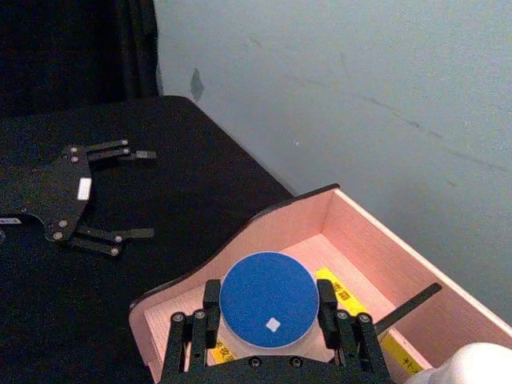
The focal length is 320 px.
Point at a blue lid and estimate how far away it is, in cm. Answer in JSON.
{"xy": [269, 294], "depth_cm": 15.4}
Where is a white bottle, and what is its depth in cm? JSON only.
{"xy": [478, 363], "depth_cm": 10.7}
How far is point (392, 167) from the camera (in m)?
0.328
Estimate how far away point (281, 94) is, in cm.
44.7
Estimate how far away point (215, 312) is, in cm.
14.3
